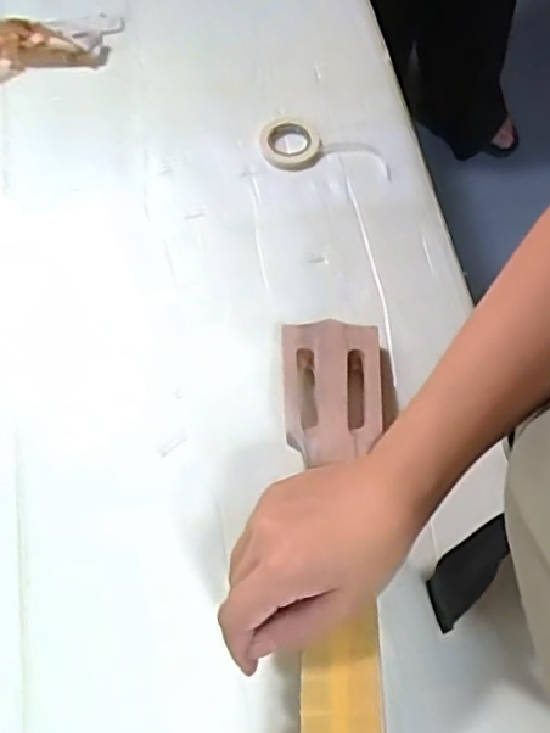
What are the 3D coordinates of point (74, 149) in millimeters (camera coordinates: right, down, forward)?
(-161, -175, 599)

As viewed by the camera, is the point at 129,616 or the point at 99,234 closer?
the point at 129,616

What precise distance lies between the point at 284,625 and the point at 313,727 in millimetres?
49

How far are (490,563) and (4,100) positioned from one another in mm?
521

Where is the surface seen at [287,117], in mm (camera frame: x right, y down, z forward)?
(11, -200, 590)

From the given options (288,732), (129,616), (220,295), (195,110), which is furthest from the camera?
(195,110)

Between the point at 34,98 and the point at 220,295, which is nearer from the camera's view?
the point at 220,295

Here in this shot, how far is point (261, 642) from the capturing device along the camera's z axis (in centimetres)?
36.1

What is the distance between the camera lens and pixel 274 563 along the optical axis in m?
0.341

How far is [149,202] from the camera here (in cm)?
57.0

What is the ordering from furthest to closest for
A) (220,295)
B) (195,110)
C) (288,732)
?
(195,110), (220,295), (288,732)

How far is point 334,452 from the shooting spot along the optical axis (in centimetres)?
42.3

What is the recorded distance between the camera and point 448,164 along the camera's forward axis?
1.453m

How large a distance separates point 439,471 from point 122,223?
321 mm

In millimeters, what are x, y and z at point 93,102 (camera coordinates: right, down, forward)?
(-151, -220, 620)

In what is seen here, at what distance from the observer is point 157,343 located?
1.713 ft

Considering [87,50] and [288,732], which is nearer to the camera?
[288,732]

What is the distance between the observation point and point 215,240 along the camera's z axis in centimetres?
55.4

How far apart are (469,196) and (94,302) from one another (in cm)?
110.3

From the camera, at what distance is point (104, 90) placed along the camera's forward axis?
2.041 feet

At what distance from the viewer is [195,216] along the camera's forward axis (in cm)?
56.2

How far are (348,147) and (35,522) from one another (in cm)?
36.5

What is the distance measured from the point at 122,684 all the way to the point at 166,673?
0.027 metres
